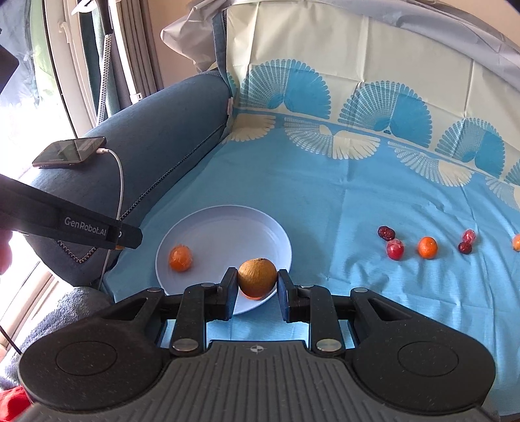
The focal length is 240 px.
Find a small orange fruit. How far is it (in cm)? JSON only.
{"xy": [181, 258], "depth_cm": 33.5}
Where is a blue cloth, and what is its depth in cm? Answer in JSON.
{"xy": [331, 205], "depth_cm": 44.4}
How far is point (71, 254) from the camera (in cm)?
27.8
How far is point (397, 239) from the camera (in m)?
0.37
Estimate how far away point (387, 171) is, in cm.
50.7
